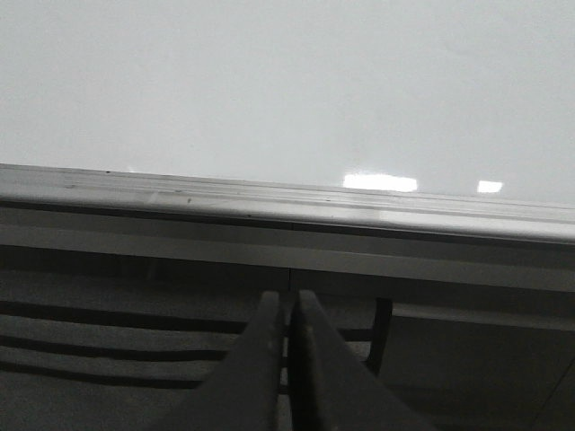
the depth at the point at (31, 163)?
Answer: It's roughly 25.6 cm from the lens.
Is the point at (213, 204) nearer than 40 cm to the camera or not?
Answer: Yes
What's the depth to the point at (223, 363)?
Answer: The point at (223, 363) sits about 7.8 cm away.
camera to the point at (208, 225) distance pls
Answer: I'd say 24.6 cm.
